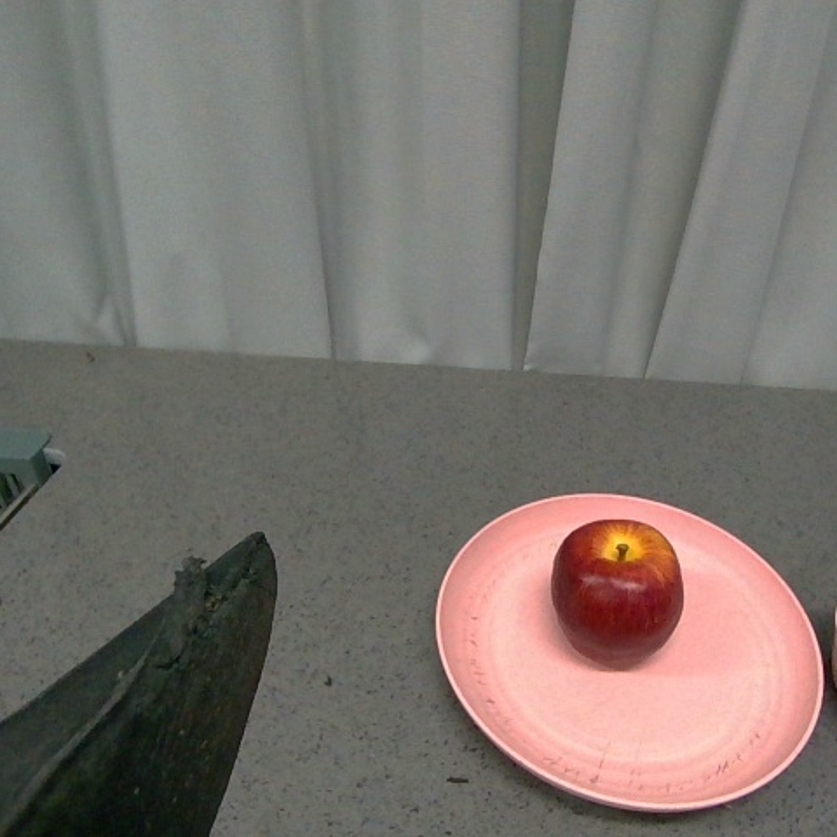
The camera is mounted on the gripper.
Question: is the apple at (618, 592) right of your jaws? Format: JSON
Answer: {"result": true}

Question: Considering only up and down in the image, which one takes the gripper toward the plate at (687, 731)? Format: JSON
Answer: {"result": "down"}

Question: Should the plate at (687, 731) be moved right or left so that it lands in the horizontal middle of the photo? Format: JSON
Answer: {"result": "left"}

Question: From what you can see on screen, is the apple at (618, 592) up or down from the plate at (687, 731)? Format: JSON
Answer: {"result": "up"}

